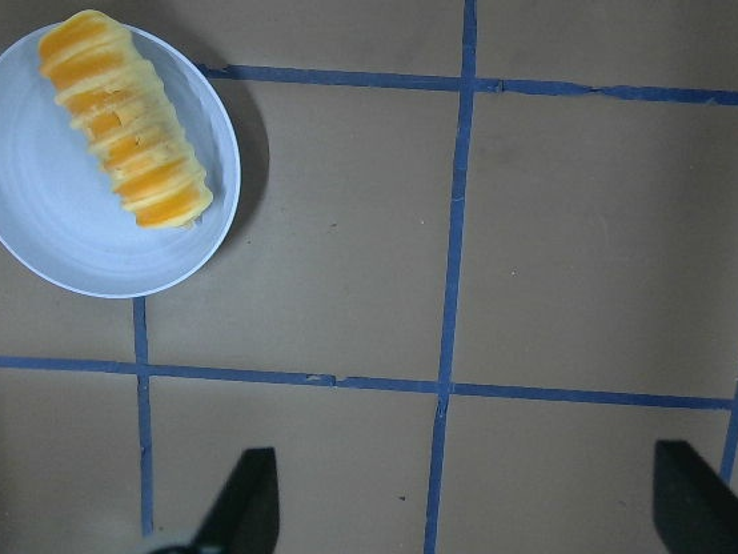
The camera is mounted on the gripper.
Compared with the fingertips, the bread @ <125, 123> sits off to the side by two hundred five millimetres left.
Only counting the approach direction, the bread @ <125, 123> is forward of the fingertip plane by two hundred fifty-nine millimetres.
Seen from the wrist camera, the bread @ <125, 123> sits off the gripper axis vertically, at one hundred nine millimetres up.
